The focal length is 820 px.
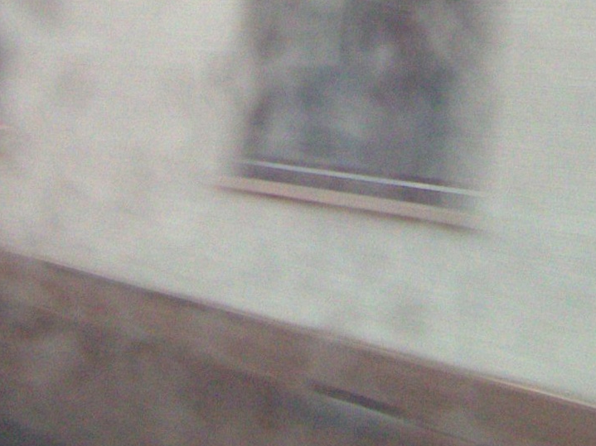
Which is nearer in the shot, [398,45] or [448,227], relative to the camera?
[448,227]

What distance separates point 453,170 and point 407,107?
48 cm

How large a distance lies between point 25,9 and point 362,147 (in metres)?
2.82

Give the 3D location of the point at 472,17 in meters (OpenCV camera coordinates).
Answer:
(1.07, -1.21, 4.99)

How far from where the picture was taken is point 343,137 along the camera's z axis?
5416 millimetres

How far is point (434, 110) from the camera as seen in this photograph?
17.0 feet

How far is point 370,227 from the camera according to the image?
4.74 meters

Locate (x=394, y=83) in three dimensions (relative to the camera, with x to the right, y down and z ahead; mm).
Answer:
(568, -797, 4821)

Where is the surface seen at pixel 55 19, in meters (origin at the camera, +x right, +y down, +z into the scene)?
(-1.81, -1.47, 5.93)

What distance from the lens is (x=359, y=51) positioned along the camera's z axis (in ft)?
17.7

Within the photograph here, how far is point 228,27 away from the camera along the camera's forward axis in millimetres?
5156

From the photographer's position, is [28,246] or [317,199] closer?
[317,199]

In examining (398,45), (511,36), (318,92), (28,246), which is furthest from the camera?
(28,246)

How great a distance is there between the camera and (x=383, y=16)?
5.30m

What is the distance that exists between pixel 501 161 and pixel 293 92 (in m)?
1.76

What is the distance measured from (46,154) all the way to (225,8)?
1.83 meters

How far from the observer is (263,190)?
507 cm

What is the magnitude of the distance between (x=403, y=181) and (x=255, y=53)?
4.21 ft

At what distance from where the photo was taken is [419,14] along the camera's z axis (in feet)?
16.1

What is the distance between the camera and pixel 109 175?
18.7ft

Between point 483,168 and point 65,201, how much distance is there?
3.04 meters

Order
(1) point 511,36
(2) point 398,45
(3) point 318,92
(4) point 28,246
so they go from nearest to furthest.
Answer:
1. (1) point 511,36
2. (2) point 398,45
3. (3) point 318,92
4. (4) point 28,246

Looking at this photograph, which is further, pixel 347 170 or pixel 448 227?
pixel 347 170
